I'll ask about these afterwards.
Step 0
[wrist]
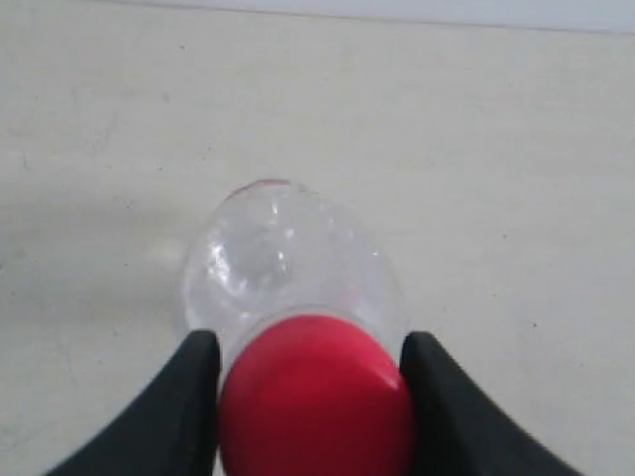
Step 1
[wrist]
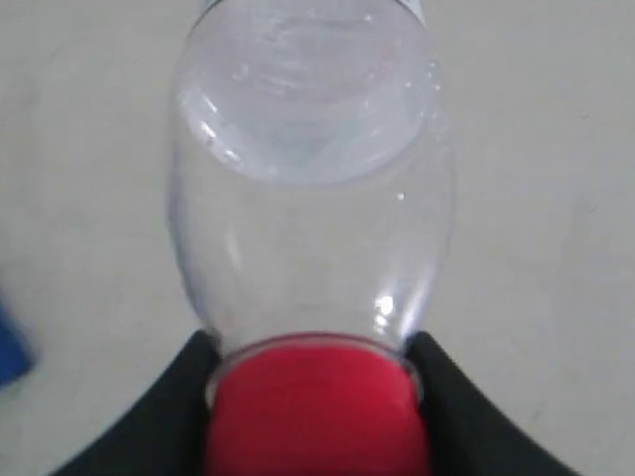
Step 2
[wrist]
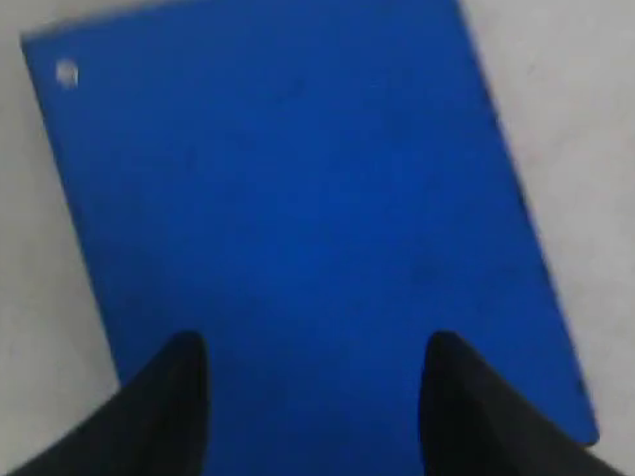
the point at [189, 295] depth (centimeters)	21
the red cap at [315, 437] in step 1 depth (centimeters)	8
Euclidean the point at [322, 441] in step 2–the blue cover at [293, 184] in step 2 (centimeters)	8
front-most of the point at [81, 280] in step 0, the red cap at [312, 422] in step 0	red cap at [312, 422] in step 0
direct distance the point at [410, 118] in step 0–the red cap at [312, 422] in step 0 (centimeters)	32
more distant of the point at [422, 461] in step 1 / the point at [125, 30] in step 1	point at [125, 30] in step 1
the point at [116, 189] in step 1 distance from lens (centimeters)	30
